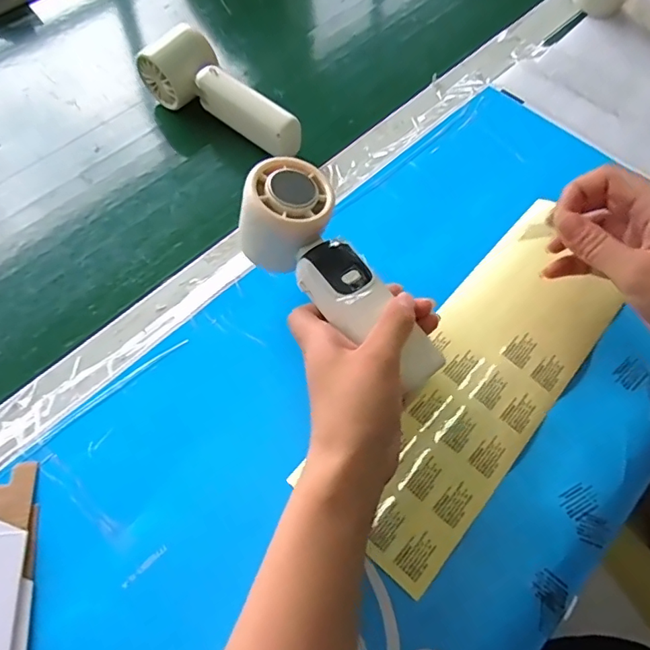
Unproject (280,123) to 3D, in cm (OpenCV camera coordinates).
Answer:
(-3.7, -16.7, 42.0)

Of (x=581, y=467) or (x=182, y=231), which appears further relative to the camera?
(x=182, y=231)

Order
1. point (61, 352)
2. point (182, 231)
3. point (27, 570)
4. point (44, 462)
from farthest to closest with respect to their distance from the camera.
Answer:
1. point (182, 231)
2. point (61, 352)
3. point (44, 462)
4. point (27, 570)

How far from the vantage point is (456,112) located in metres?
0.464

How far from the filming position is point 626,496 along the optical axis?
1.035 ft

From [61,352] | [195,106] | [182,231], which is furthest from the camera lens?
[195,106]

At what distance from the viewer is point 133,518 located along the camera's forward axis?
30.1 cm

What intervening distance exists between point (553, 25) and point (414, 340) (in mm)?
442

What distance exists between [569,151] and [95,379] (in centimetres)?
42.9

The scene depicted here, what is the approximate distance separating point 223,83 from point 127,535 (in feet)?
1.175

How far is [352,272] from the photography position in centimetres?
30.9

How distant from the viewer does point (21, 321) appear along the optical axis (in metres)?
0.378

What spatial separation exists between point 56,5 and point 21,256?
1.398 feet

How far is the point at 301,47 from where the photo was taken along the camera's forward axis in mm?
1065

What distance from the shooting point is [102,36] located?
53.7 centimetres

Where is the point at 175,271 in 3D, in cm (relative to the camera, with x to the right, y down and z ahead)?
(-11.6, -4.2, 39.4)

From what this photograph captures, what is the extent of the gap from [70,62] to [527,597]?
60.8 cm

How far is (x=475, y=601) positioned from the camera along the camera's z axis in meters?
0.285

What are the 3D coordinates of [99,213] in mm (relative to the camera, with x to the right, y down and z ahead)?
(-189, -93, 424)

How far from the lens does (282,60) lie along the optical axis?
1.052 m

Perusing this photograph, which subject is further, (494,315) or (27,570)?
(494,315)

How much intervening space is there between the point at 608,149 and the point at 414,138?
17.1 centimetres

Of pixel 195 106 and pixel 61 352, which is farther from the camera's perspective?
pixel 195 106
